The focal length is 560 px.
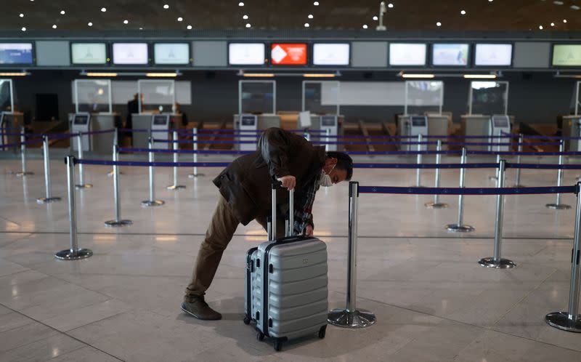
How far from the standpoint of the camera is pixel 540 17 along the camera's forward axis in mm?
17469

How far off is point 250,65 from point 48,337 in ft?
47.7

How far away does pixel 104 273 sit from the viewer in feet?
17.6

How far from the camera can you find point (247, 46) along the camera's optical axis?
57.4 feet

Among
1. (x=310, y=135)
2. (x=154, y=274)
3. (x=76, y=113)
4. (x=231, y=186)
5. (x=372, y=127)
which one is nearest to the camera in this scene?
(x=231, y=186)

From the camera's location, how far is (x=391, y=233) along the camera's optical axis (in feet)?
23.4

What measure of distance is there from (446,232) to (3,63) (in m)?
16.5

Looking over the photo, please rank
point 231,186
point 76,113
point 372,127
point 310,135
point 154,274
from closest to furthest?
1. point 231,186
2. point 154,274
3. point 310,135
4. point 76,113
5. point 372,127

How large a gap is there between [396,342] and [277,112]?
1834cm

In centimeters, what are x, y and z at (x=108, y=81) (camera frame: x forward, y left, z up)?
(1792, 585, 319)

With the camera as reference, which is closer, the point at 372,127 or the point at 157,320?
the point at 157,320

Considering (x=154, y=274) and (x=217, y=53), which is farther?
(x=217, y=53)

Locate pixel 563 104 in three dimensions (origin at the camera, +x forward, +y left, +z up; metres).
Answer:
(21.75, -10.66, 2.99)

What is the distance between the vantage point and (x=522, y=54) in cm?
1769

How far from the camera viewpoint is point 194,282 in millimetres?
4238

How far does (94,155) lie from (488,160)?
1179 centimetres

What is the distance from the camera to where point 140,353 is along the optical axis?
143 inches

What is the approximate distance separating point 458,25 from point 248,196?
18169 mm

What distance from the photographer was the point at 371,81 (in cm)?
2192

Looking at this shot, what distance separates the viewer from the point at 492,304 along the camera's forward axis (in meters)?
4.62

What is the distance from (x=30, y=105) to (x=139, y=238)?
18893 mm

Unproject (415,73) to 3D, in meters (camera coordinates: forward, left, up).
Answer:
(17.73, -3.96, 3.43)

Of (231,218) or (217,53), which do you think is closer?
(231,218)
